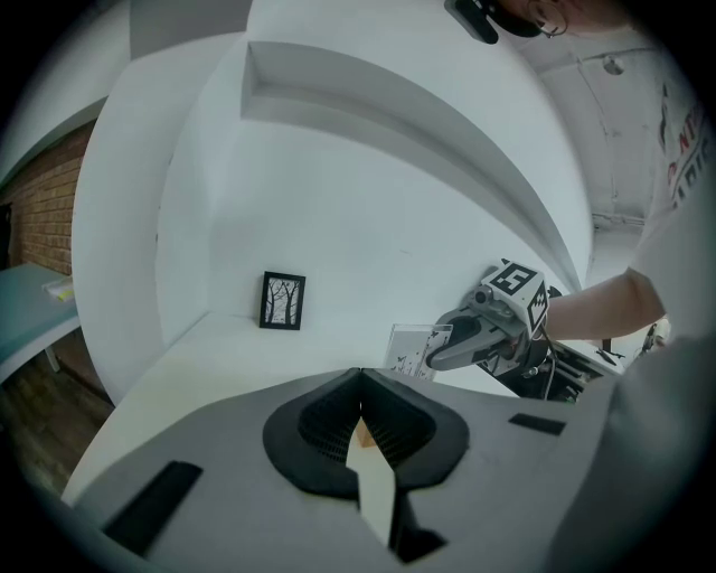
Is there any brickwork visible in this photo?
Yes, on the left.
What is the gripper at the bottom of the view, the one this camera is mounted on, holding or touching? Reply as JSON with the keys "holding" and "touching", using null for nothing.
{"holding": null, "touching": null}
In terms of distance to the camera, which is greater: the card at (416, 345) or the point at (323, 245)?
the point at (323, 245)
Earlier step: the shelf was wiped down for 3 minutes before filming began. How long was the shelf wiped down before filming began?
The shelf was wiped down for 3 minutes.
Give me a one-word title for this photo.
Gripper
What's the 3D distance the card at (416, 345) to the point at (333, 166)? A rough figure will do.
48 cm
